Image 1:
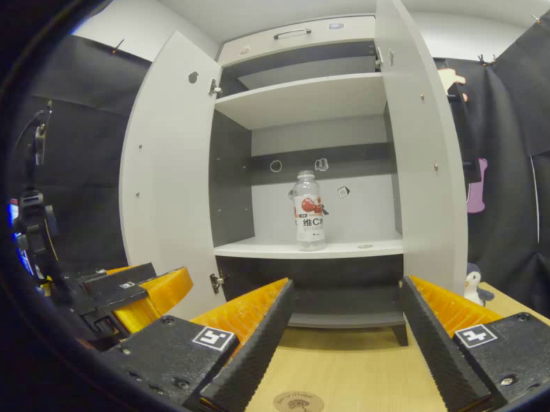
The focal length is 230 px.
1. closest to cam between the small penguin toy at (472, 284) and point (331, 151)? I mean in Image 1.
The small penguin toy at (472, 284)
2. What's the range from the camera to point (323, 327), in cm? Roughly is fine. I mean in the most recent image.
48 centimetres
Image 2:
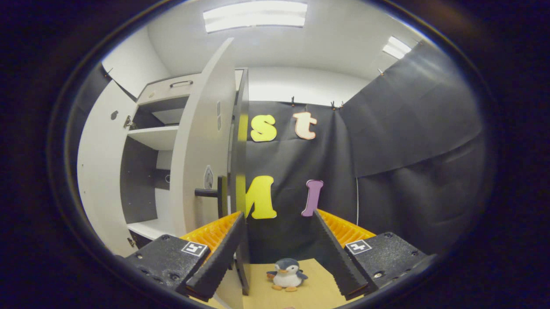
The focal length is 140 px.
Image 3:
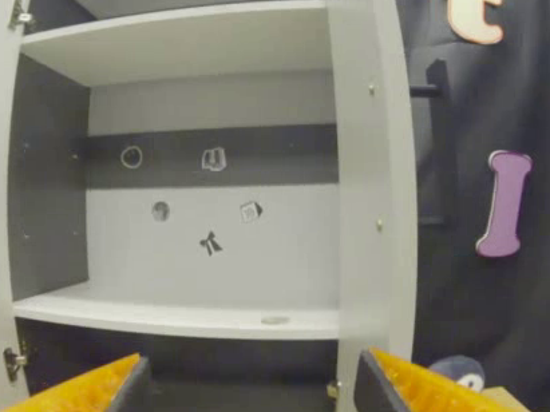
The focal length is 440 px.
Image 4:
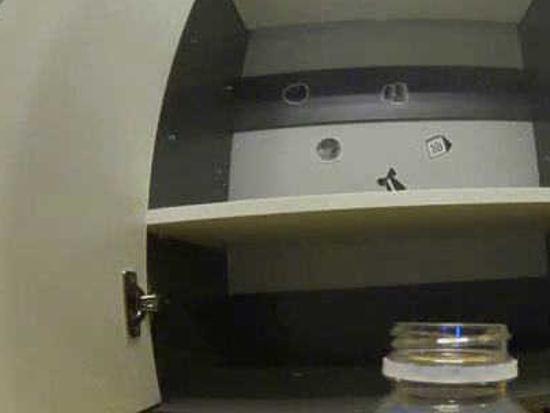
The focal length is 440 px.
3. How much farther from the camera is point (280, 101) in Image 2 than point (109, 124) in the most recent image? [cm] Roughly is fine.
75 centimetres
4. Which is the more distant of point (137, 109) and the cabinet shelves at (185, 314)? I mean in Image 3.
Point (137, 109)
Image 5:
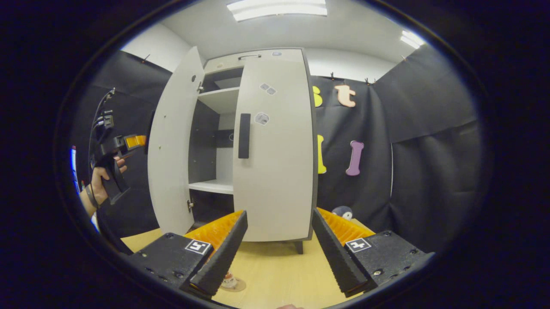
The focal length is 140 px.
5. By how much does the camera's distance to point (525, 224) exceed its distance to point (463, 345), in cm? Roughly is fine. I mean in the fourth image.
33 centimetres
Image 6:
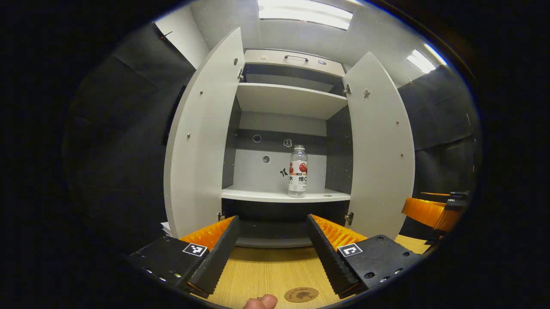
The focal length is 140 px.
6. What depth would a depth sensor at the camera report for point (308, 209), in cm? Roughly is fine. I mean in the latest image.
67 centimetres
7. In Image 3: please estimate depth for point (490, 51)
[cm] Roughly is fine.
94 centimetres
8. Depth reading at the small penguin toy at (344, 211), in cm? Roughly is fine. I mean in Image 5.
49 centimetres
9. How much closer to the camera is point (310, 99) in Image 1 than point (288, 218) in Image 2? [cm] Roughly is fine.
25 centimetres
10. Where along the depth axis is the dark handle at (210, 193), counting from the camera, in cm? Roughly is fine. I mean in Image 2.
18 centimetres
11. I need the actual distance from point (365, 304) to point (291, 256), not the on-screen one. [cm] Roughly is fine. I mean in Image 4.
13 centimetres
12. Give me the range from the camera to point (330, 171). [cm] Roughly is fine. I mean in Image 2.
92 centimetres
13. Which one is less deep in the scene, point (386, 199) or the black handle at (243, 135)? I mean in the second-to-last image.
The black handle at (243, 135)
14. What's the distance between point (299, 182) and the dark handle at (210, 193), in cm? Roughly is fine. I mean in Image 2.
74 centimetres
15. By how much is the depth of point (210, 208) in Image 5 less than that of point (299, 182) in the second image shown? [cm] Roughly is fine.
20 centimetres
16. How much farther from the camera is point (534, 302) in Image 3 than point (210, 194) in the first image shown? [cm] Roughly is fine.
36 centimetres
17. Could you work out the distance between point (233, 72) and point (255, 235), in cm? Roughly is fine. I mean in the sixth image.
67 centimetres
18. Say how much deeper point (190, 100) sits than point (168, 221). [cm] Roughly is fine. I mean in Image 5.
12 centimetres
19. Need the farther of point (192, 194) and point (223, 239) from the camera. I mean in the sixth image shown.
Point (192, 194)
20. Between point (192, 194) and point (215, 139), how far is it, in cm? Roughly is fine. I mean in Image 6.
17 centimetres
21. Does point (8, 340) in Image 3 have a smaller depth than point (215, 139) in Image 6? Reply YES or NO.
NO
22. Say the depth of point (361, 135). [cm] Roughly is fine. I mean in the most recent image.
40 centimetres
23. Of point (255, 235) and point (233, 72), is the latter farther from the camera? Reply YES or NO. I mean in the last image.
NO
